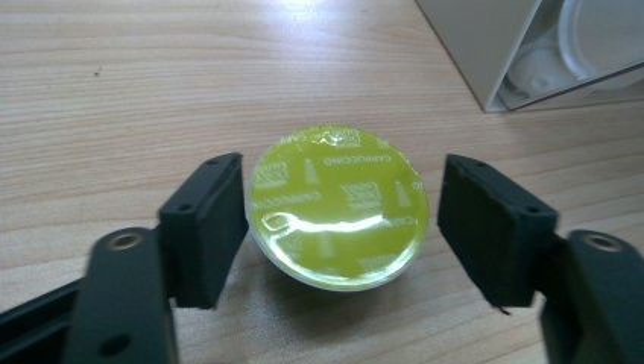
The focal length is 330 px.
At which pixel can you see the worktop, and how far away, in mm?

(113, 82), 157 mm

